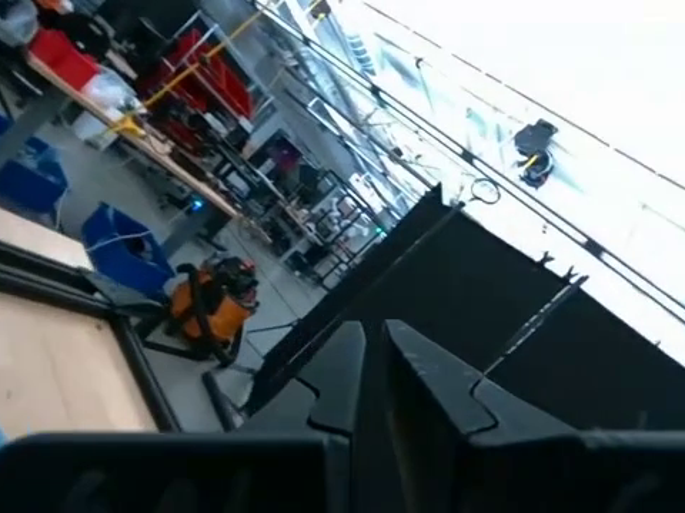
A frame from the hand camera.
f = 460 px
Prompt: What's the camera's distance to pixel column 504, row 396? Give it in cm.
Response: 6.6 cm.

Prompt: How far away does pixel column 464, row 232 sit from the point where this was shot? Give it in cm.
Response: 250.1 cm.

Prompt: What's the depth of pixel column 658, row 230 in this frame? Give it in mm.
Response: 3702 mm.

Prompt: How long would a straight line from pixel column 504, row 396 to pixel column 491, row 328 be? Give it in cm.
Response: 211.6 cm.

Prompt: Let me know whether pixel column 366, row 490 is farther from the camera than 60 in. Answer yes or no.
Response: Yes.

